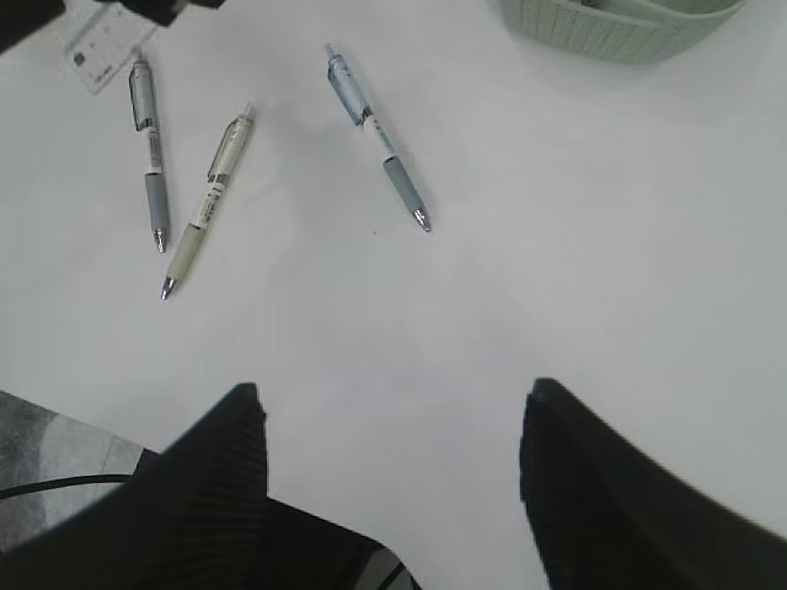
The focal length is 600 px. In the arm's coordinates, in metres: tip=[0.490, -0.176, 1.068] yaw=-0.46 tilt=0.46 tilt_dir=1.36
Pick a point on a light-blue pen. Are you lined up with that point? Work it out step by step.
Light-blue pen: at (340, 76)
Going straight down, the gripper lands at: (435, 317)
Gap right in the image ~ -0.066 m
Gap up in the image ~ 0.168 m
Image right, in the arm's axes = (cos(yaw), sin(yaw)) = (cos(-0.46), sin(-0.46)) = (0.896, -0.444)
Image up, in the arm's axes = (-sin(yaw), cos(yaw)) = (0.444, 0.896)
Move = gap right * image right + gap up * image up = -0.066 * (0.896, -0.444) + 0.168 * (0.444, 0.896) = (0.015, 0.180) m
Goal = tip + move = (0.490, -0.176) + (0.015, 0.180) = (0.505, 0.004) m
Length of the move = sqrt(0.015**2 + 0.180**2) = 0.181 m
Lined up (within 0.02 m)? 0.181 >= 0.02, so no
